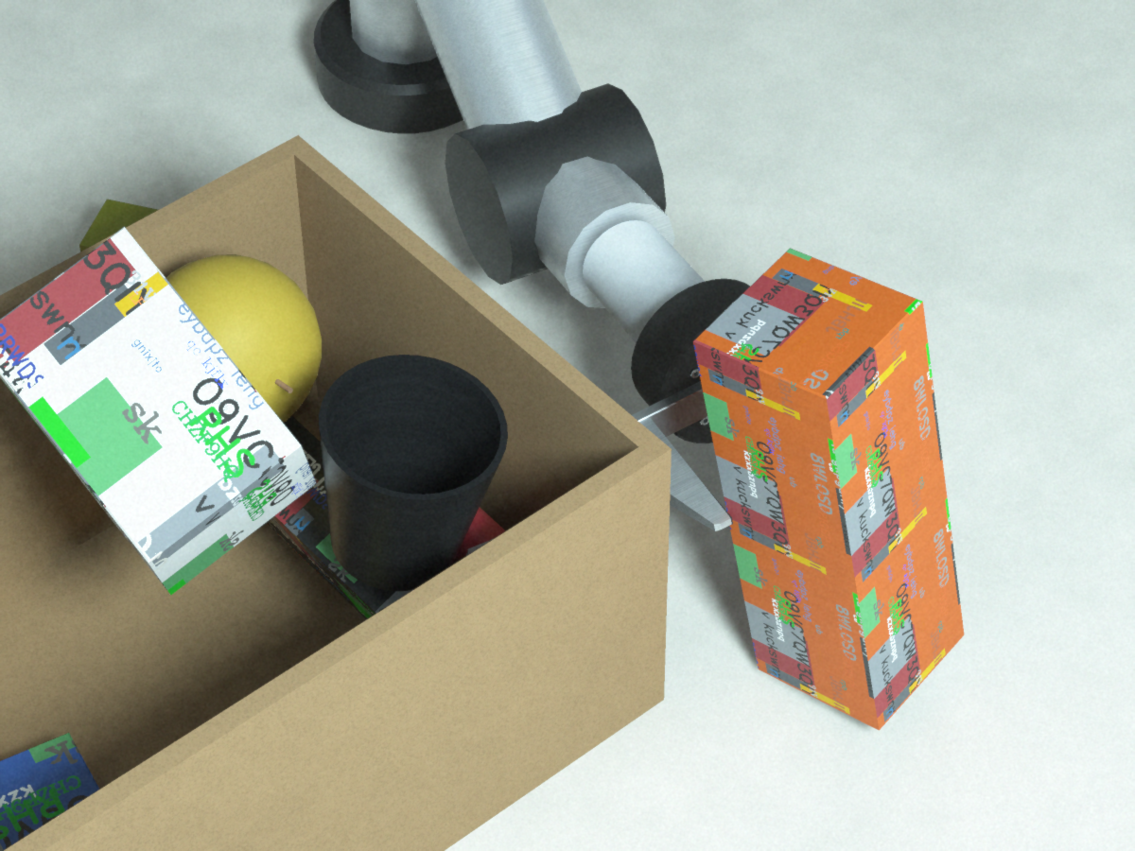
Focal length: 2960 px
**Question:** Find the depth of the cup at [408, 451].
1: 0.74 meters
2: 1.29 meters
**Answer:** 2

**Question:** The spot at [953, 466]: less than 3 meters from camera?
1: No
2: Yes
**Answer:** 2

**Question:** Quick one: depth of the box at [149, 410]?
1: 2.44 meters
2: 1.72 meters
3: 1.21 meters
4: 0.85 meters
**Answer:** 3

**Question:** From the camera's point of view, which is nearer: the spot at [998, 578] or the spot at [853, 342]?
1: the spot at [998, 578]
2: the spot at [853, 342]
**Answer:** 2

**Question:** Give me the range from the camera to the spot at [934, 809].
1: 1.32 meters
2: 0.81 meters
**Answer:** 1

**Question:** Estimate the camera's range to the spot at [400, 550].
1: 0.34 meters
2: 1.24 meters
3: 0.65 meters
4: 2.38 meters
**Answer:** 2

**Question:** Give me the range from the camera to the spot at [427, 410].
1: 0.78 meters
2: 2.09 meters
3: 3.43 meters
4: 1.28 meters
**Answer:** 4

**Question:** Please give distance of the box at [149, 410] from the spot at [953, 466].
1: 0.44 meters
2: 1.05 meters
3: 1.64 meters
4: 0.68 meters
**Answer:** 1

